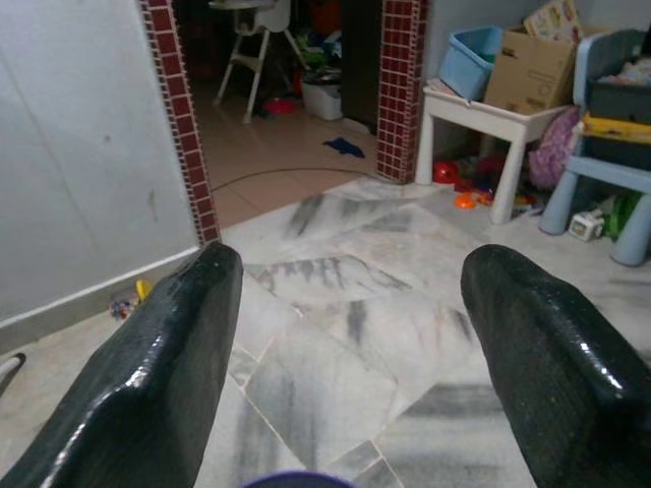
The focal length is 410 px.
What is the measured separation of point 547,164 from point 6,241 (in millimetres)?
1632

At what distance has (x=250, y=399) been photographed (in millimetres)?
961

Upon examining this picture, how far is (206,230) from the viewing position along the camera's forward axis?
1300mm

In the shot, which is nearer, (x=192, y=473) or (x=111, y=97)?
(x=192, y=473)

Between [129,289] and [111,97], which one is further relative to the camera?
[129,289]

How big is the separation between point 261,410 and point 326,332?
27.3cm

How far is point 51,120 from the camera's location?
0.957 meters

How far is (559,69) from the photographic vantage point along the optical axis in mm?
1308

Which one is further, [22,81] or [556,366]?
[22,81]

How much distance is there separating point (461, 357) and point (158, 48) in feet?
3.560

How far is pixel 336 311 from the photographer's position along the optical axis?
3.903ft

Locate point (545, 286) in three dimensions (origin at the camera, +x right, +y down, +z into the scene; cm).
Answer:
(4.0, 0.8, 7.4)

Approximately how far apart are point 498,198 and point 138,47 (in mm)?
1264

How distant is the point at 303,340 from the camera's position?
110.2 centimetres

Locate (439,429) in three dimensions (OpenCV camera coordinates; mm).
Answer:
(249, 410, 890)

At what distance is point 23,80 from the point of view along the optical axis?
900mm

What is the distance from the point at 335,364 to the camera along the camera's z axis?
3.391 ft
